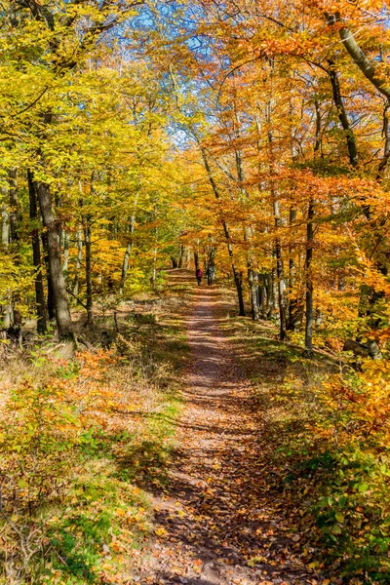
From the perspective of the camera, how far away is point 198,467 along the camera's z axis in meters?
7.08

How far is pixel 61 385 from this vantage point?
291 inches

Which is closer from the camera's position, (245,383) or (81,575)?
(81,575)

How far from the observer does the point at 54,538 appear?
13.6 feet

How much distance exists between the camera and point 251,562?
471 cm

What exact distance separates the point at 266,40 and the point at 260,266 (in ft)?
39.1

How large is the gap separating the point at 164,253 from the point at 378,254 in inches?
1069

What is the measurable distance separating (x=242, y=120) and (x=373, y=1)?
1254 centimetres

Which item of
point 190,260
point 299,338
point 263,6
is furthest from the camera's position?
point 190,260

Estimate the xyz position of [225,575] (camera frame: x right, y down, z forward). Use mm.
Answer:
(378, 3484, 4504)

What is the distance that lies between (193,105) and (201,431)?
1382cm

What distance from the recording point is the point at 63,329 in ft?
36.1

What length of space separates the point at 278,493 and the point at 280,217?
11174mm

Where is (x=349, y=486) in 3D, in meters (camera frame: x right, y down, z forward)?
(2.21, 2.77, 5.24)

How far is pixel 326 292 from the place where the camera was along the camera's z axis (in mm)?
12227

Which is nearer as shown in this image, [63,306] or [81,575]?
[81,575]

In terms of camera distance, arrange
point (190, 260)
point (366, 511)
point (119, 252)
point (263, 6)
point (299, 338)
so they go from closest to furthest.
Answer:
point (366, 511) < point (263, 6) < point (299, 338) < point (119, 252) < point (190, 260)

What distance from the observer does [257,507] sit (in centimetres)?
585

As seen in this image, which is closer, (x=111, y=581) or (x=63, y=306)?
(x=111, y=581)

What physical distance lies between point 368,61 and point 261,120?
10353mm

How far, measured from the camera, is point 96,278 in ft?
80.0

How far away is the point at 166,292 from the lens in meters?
30.8

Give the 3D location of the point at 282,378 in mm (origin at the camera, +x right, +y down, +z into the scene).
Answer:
(2728, 2697, 11445)
